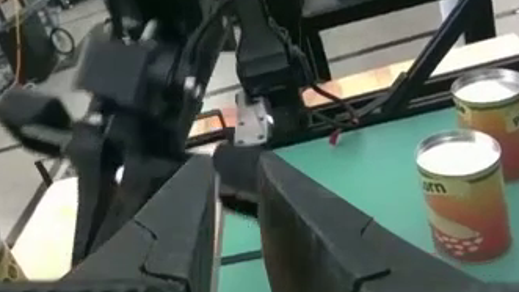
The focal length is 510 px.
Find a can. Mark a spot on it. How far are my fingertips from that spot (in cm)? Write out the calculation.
Where the fingertips would meet: pixel (236, 176), depth ≈ 11.0 cm
Can: pixel (458, 156), depth ≈ 43.5 cm
Ahead = object depth − fingertip depth = 43.5 − 11.0 = 32.5 cm
Right of the fingertips ≈ 22.1 cm
Down from the fingertips ≈ 4.0 cm
Straight-line distance = √(ahead² + right² + down²) = √(32.5² + 22.1² + 4.0²) = 39.5 cm
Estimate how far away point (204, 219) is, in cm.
7.8
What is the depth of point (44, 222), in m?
0.47
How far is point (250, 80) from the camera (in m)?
0.68
